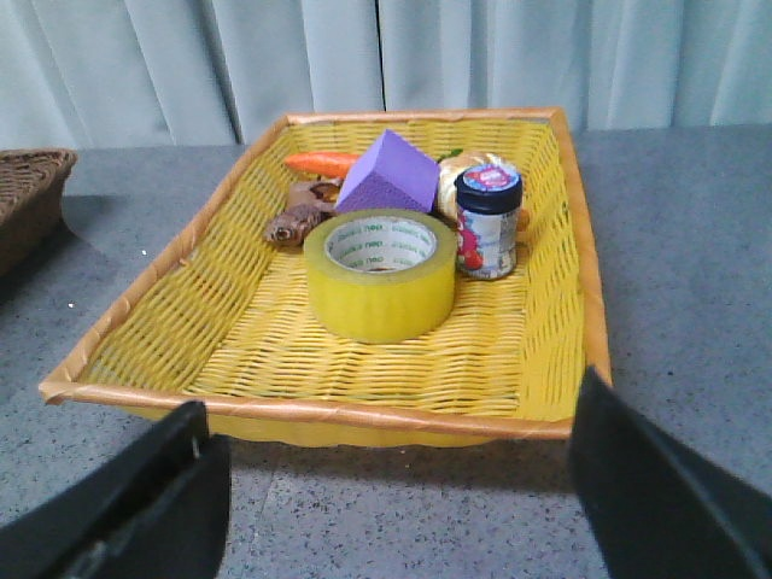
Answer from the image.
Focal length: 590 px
Input: The printed label is to the right of the end effector, true?
Output: yep
Input: Verify: TCP axis passes within 0.05 metres of the purple wedge-shaped sponge.
Output: yep
Input: Need the left-right offset of the yellow woven plastic basket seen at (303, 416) wrt the fingertips.
Output: 0.04 metres to the left
